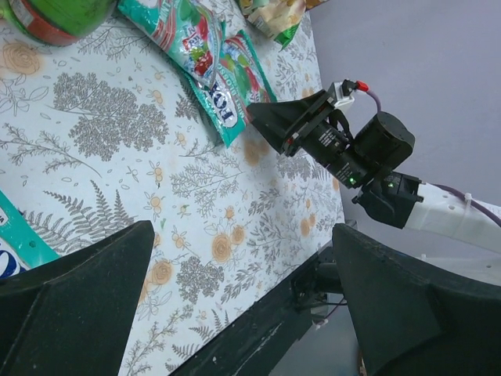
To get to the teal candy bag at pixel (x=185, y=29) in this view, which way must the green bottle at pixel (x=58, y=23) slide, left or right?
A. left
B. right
B.
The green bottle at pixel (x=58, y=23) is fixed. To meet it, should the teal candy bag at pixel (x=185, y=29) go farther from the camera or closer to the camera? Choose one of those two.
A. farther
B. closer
B.
